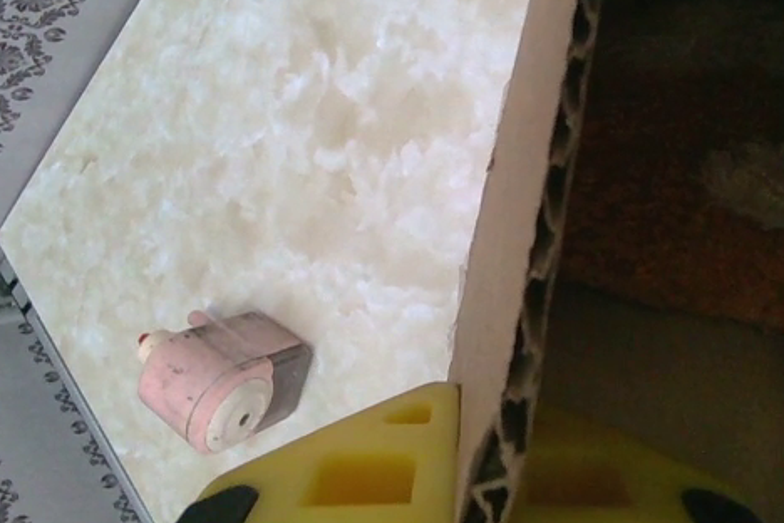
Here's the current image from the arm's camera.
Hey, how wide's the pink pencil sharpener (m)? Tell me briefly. The true width of the pink pencil sharpener is 0.096 meters.
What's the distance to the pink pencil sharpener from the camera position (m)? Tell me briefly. The distance from the camera to the pink pencil sharpener is 0.379 meters.
